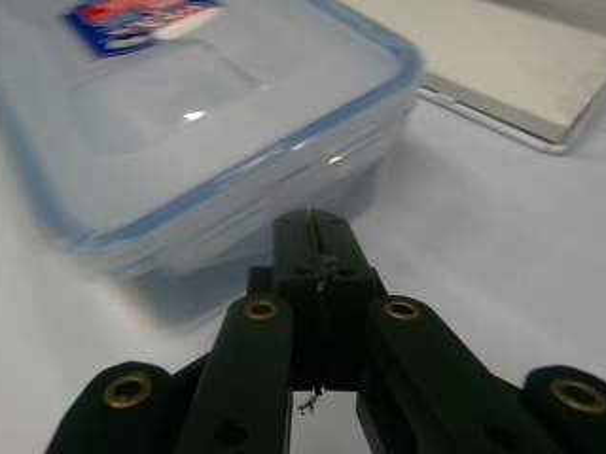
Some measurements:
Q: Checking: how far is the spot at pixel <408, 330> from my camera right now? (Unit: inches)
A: 2.7 inches
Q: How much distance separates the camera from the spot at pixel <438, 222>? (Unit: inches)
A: 7.0 inches
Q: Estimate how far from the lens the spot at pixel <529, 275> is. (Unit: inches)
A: 6.4 inches
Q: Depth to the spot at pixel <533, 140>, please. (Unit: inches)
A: 7.9 inches
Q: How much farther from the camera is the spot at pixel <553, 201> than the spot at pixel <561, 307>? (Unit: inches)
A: 1.1 inches
